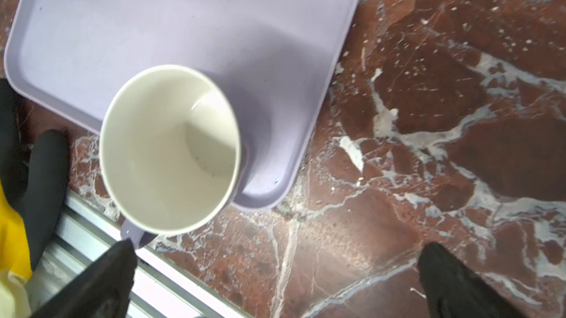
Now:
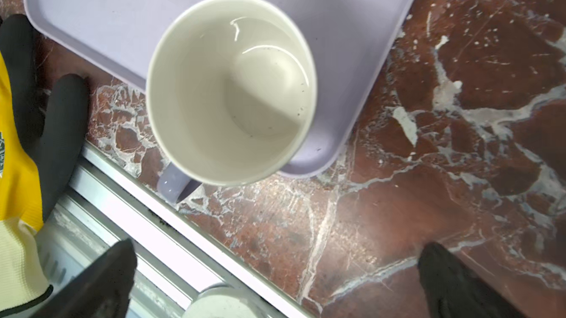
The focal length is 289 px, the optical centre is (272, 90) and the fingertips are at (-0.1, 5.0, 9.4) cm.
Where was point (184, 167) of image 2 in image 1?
[137, 219]
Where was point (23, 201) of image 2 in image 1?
[11, 253]
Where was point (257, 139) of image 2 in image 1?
[218, 177]
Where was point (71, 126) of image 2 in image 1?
[52, 178]
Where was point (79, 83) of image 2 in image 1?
[59, 137]
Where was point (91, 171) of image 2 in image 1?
[74, 218]
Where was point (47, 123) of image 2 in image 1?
[30, 177]
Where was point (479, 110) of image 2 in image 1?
[415, 133]
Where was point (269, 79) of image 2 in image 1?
[223, 121]
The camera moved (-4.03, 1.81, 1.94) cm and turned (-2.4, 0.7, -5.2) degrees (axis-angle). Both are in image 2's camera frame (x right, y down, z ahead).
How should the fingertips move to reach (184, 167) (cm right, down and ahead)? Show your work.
Match in image 1: (137, 219)
Lens distortion: small
Corrected for the turn = (137, 219) rotated by (2.4, -0.7, 5.2) degrees = (124, 193)
Shift in x = 124 - 184 = -60 px
Pixels from centre = 124 - 272 = -148 px
Depth = (focal length * move right - pixels from centre * move ahead) / shift = (289 * (-4.03) - (-148) * 1.94) / (-60) = (-1164.67 - (-287.12)) / (-60) = -877.55 / (-60) = 14.6 cm
Right of the camera ~ -4.5 cm
Down from the camera ~ 3.7 cm
Offset = (right, down, depth) - fingertips = (-4.5, 3.7, 14.6) - (-0.1, 5.0, 9.4) = (-4.4, -1.3, 5.2) cm
Is that point where the fingertips would close? no
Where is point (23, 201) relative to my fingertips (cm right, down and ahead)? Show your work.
Match in image 1: (11, 253)
Lens distortion: small
Corrected for the turn = (11, 253) rotated by (2.4, -0.7, 5.2) degrees = (-3, 215)
Shift in x = -3 - 23 = -26 px
Pixels from centre = -3 - 272 = -275 px
Depth = (focal length * move right - pixels from centre * move ahead) / shift = (289 * (-4.03) - (-275) * 1.94) / (-26) = (-1164.67 - (-533.5)) / (-26) = -631.17 / (-26) = 24.3 cm
Right of the camera ~ -21.0 cm
Down from the camera ~ 8.8 cm
Offset = (right, down, depth) - fingertips = (-21.0, 8.8, 24.3) - (-0.1, 5.0, 9.4) = (-20.9, 3.8, 14.9) cm
Is that point where the fingertips would close? no
